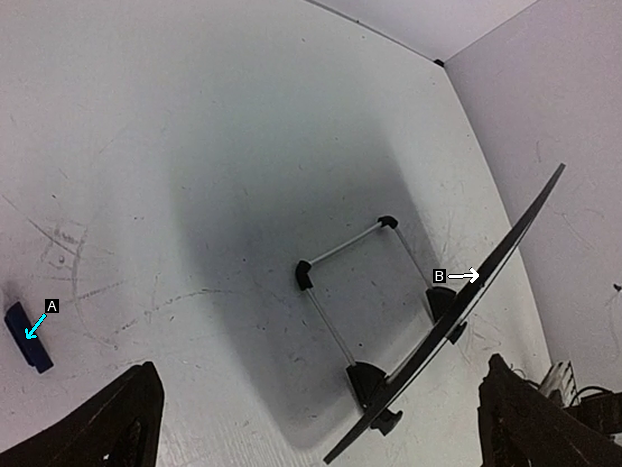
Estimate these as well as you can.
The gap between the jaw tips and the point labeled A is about 188 mm.
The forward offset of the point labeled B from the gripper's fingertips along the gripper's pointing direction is 51 mm.
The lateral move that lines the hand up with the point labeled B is 61 mm right.
